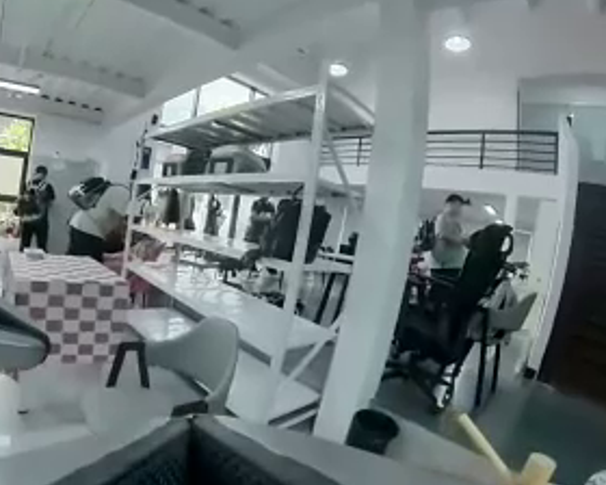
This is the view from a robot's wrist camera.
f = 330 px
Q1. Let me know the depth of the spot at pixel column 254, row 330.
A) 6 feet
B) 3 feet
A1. A

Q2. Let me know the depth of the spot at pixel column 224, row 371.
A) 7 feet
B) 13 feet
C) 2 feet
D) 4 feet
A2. D

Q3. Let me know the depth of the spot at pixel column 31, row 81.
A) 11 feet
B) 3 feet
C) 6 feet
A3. A

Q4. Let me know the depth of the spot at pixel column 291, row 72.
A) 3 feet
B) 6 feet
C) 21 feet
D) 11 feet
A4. C

